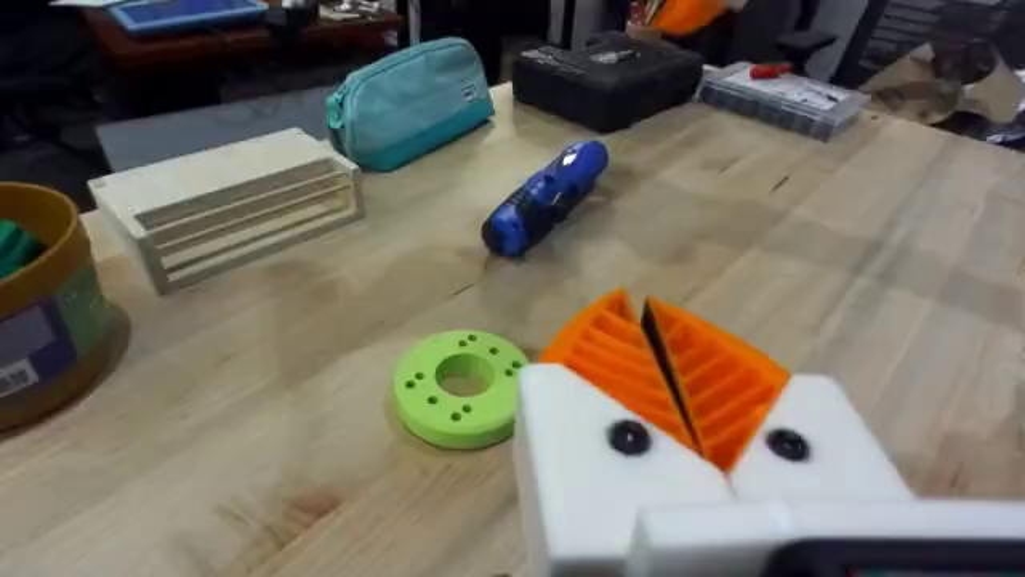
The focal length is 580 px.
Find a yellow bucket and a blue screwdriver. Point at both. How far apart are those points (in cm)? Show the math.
Yellow bucket: pixel (40, 322), depth ≈ 31.6 cm
Blue screwdriver: pixel (545, 199), depth ≈ 51.7 cm
Gap in the image plane ≈ 30.3 cm
Depth gap = 51.7 - 31.6 = 20.1 cm
Straight-line distance = sqrt(gap in the image plane^2 + depth gap^2) = sqrt(30.3^2 + 20.1^2) = 36.4 cm
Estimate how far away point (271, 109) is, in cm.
137.7
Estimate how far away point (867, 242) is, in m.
0.559
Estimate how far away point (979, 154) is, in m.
0.746
